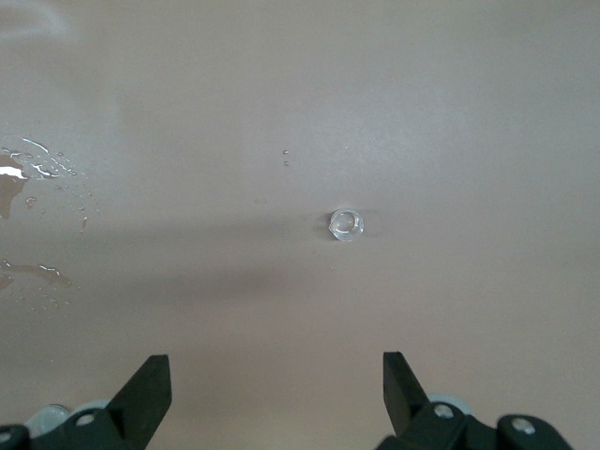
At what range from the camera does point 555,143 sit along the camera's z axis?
1.961 ft

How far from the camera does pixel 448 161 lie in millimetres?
607

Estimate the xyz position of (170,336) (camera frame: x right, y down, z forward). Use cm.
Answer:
(-24.2, 20.1, 66.1)

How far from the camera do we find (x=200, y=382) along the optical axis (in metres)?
0.67

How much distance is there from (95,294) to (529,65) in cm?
84.0

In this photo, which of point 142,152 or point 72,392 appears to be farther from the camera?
point 72,392

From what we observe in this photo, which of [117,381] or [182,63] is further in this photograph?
[117,381]

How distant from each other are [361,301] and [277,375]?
20.9 cm

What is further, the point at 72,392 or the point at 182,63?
the point at 72,392

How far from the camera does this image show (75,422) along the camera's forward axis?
0.10 metres

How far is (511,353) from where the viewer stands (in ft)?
2.13

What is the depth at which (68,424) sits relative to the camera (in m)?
0.10

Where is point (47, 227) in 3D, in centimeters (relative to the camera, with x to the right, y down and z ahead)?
(-45.1, 0.2, 63.6)

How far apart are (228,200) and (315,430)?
460 mm

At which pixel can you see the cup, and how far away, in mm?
(346, 225), 627 mm

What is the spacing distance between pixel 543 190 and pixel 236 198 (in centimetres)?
52.1

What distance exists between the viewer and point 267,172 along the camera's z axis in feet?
2.03

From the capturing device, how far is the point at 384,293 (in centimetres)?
64.1

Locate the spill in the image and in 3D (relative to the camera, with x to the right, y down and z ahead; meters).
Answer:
(18,173), at (-0.493, -0.091, 0.623)
